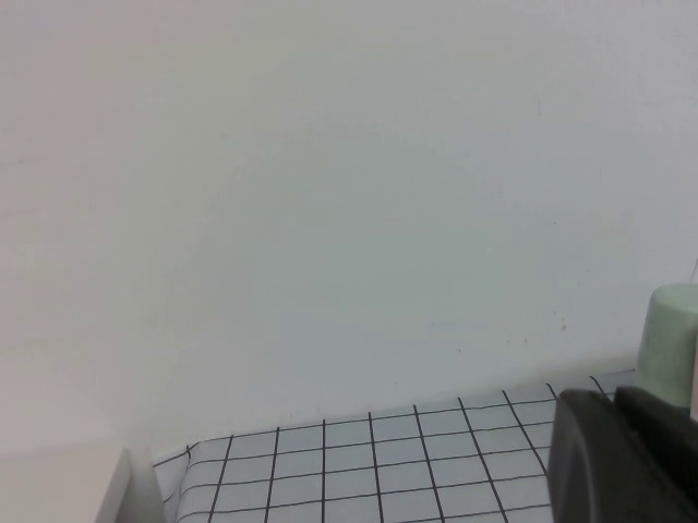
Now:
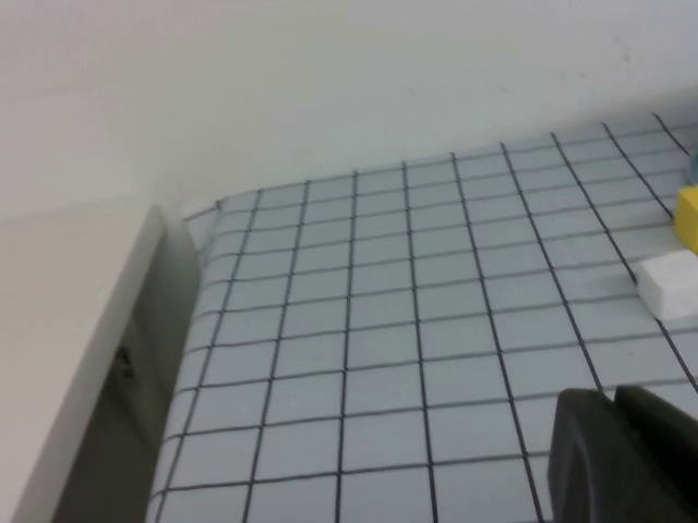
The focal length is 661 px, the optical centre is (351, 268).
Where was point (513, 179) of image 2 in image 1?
[471, 436]
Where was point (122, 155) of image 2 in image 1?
[101, 402]
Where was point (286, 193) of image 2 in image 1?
[256, 440]
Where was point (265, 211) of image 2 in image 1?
[236, 461]
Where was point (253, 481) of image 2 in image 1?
out of view
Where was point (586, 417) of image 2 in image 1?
on the gripper
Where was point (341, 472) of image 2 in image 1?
out of view
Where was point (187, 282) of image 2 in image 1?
out of view
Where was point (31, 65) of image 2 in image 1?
[27, 321]
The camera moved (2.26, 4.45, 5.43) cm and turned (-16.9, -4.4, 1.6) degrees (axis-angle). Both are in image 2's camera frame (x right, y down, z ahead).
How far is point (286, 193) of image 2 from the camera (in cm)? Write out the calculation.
Same point in image 1: (256, 440)
Lens distortion: small
Without the rotation = (256, 440) rotated by (16.9, 4.4, -1.6) degrees = (312, 242)
Parallax in y = 242 - 193 = 49 px
Pixels from centre = 242 - 268 = -26 px
Depth = (focal length * move down - pixels from centre * move ahead) / parallax = (661 * 4.45 - (-26) * 5.43) / 49 = (2941.45 - (-141.18)) / 49 = 3082.63 / 49 = 62.9 cm
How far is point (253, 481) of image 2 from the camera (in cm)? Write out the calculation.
Same point in image 1: out of view, so can't triangulate
Depth by eye ≈ 35.5 cm
